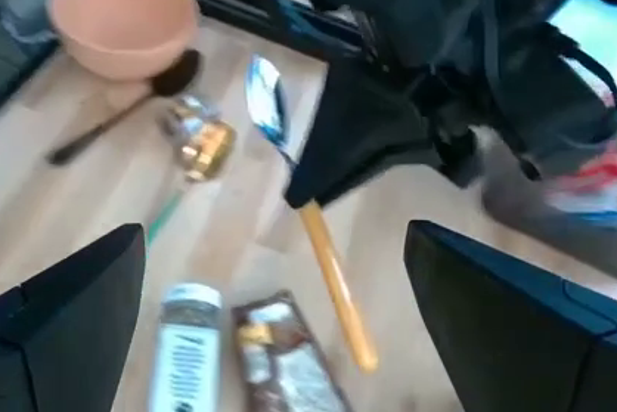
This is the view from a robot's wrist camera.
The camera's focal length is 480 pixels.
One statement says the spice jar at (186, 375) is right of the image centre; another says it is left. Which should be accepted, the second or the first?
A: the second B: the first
A
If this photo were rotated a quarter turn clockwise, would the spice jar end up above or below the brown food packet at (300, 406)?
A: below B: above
B
